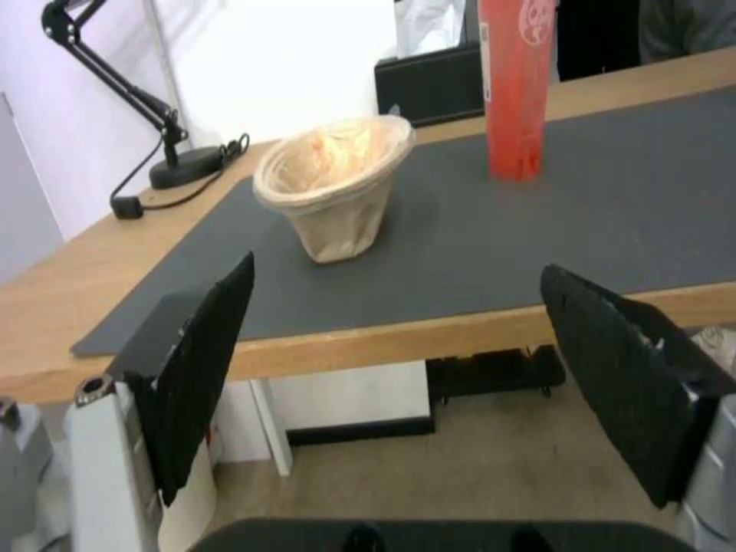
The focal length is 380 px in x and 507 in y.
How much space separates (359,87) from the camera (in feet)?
2.71

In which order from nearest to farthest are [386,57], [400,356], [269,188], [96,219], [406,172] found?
1. [400,356]
2. [269,188]
3. [406,172]
4. [386,57]
5. [96,219]

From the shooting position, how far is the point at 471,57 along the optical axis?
660 mm

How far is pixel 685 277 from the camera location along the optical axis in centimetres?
23.9

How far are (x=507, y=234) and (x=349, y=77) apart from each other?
601 millimetres

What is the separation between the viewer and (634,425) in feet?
0.28

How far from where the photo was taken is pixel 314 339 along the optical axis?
272mm

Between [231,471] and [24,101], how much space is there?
940mm

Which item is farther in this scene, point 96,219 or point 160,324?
point 96,219

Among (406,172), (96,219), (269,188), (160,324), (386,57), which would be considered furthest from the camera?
(96,219)

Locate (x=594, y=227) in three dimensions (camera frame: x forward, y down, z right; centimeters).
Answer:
(30.5, -3.1, 18.6)

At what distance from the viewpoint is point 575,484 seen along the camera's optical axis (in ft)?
3.30

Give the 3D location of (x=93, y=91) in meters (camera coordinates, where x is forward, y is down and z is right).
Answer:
(0.839, -0.317, -0.617)

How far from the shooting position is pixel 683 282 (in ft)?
0.77

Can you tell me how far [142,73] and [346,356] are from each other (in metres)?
0.83

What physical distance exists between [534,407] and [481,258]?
1.07 metres

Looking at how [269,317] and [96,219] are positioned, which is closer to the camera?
[269,317]

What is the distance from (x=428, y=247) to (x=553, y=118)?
0.36 m

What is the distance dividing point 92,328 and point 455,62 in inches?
24.07

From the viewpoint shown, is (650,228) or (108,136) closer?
(650,228)

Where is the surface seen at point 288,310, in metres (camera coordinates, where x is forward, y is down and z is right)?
(0.303, 0.019, -0.063)

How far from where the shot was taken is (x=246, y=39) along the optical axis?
814 millimetres

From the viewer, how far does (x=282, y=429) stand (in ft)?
4.00
